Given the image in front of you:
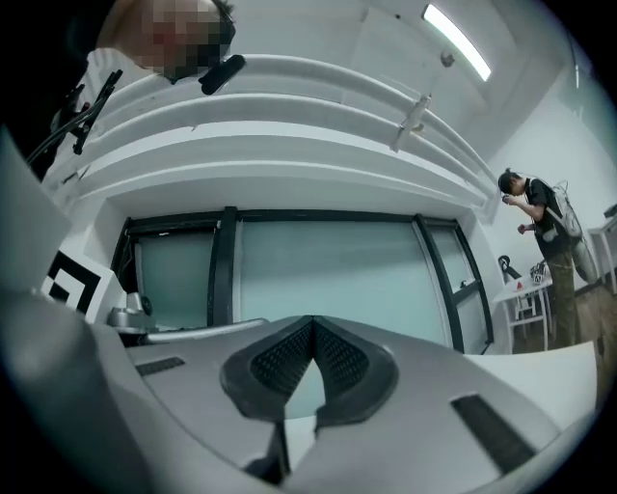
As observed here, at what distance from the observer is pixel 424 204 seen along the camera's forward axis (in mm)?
1028

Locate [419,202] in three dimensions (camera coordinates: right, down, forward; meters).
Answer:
(0.868, -0.350, 0.996)

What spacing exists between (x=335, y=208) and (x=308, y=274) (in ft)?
1.564

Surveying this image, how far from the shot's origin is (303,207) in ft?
3.001

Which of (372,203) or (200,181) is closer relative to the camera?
(200,181)

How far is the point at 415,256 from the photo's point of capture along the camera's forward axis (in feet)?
3.495

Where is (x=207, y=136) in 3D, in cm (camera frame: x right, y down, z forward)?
(-53.9, -56.3, 55.3)

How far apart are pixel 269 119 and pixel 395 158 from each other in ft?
2.784

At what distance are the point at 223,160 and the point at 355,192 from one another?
0.785 meters

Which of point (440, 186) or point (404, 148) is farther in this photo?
point (440, 186)

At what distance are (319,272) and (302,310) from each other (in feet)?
0.767

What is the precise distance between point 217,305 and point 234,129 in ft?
2.868

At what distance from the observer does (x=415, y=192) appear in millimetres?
892

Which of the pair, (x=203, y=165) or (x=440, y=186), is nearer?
(x=203, y=165)

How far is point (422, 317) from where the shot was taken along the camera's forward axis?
842 millimetres

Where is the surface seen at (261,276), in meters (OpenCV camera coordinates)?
(-0.273, 0.168, 0.758)

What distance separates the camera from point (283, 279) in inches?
30.69

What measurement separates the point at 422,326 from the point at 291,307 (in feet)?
3.067

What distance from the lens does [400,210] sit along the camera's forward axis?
3.556ft

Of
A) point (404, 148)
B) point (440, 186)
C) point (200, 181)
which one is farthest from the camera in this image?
point (440, 186)

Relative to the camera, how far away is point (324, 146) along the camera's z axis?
0.742 m

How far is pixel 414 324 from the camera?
2.656 feet

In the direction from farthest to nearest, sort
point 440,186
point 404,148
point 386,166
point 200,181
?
point 440,186 > point 386,166 > point 404,148 > point 200,181
